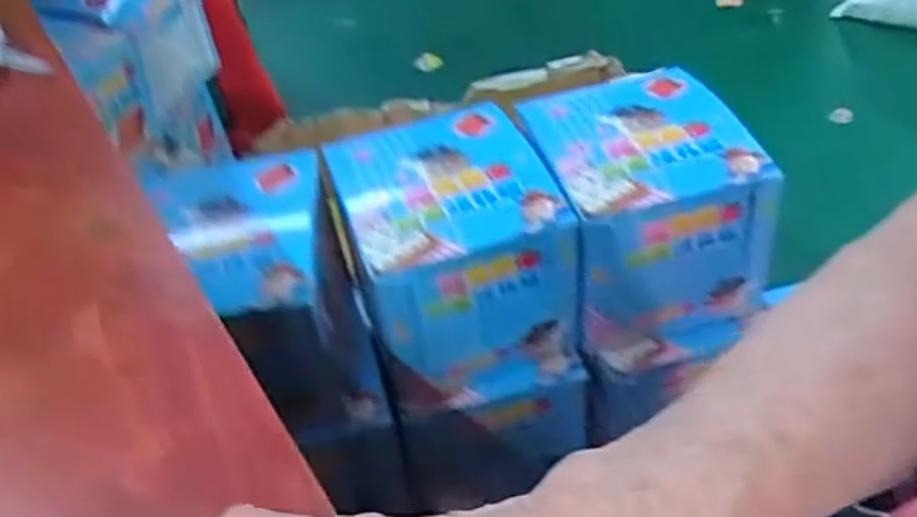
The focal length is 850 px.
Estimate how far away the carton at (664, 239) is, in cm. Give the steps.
Edges: (625, 75), (707, 359)
Actual span ≈ 23.3 cm
Span in the image = √((707 − 625)² + (359 − 75)²) = 296 px
Depth = focal length × actual span / span in the image = 850 × 23.3 / 296 = 66.9 cm
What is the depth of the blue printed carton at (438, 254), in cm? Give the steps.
Edges: (431, 116), (504, 399)
Actual span ≈ 22.4 cm
Span in the image = √((504 − 431)² + (399 − 116)²) = 292 px
Depth = focal length × actual span / span in the image = 850 × 22.4 / 292 = 65.2 cm
